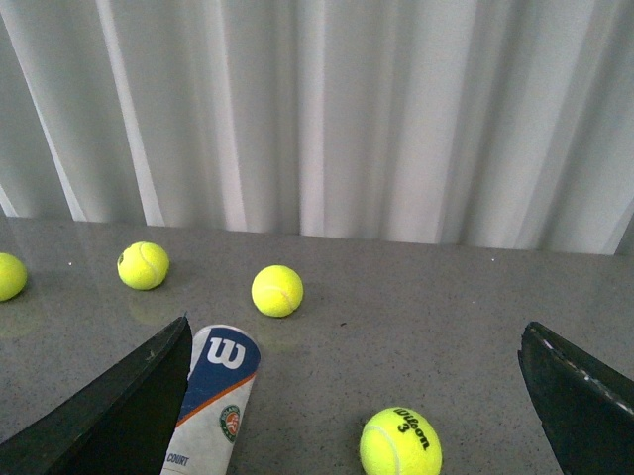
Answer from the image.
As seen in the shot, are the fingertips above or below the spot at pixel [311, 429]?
above
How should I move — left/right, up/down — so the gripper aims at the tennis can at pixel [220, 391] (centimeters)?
9.5 cm left, then 22.0 cm down
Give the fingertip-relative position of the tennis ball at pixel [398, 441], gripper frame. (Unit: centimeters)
5.6 cm right, then 22.5 cm down, then 11.5 cm forward
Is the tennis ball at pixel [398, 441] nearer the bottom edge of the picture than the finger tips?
yes
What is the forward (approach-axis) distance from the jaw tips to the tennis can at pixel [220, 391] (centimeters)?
16.0 cm
